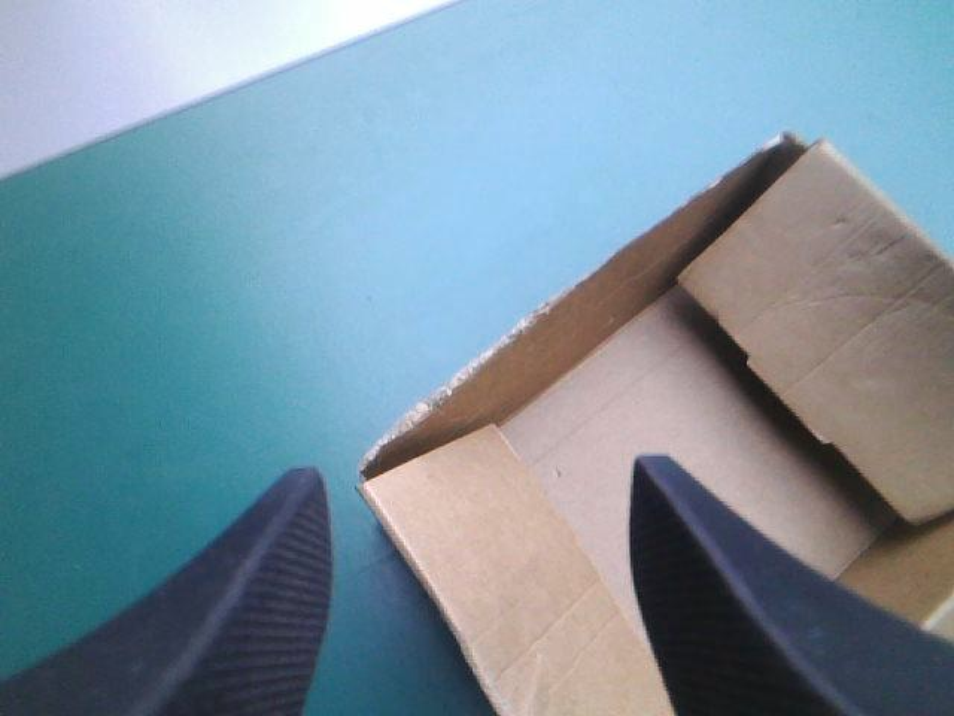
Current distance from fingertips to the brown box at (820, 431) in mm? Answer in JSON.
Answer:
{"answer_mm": 321}
